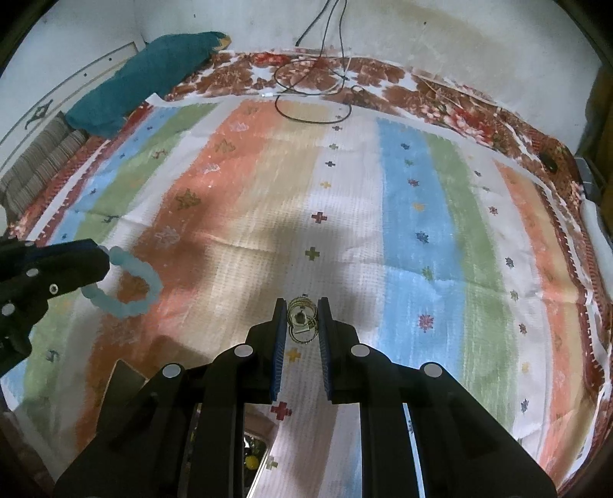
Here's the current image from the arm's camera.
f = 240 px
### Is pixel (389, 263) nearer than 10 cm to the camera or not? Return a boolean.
False

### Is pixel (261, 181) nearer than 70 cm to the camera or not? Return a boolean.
True

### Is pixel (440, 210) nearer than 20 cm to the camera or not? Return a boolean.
False

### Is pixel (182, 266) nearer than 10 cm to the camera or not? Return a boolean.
False

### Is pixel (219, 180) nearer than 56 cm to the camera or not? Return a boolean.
True

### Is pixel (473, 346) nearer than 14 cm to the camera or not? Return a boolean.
False

